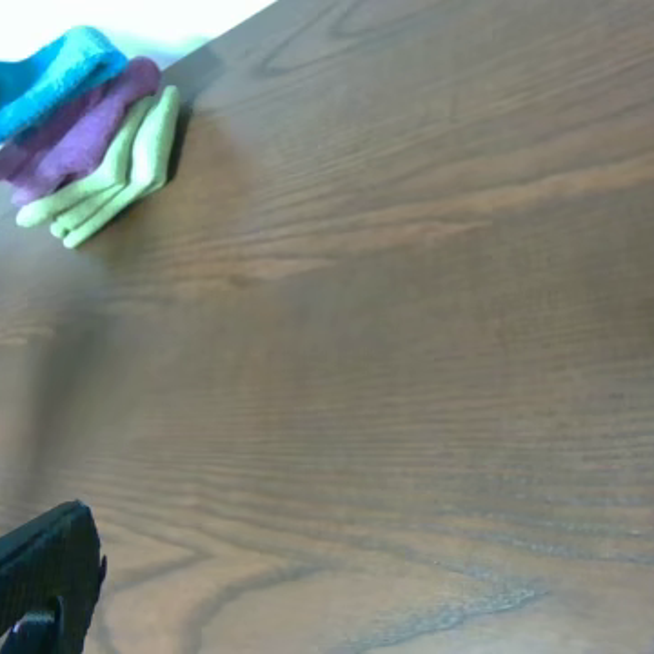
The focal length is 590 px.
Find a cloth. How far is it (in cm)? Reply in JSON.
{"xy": [51, 157], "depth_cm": 55.6}
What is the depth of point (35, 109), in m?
0.522
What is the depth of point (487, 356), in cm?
28.1
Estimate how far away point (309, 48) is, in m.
0.512
